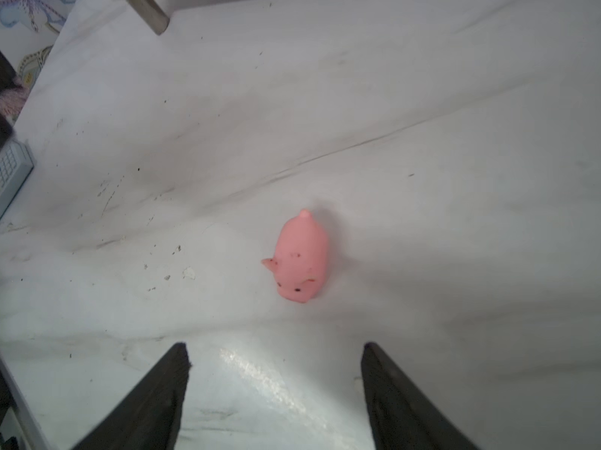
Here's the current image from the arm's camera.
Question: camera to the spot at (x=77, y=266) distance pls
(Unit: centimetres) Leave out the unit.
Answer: 24

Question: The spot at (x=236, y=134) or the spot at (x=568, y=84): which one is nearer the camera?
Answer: spot at (x=568, y=84)

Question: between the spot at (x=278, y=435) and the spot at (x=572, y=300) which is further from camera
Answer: spot at (x=278, y=435)

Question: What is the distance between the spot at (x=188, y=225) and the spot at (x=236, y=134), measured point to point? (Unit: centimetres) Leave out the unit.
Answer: 8

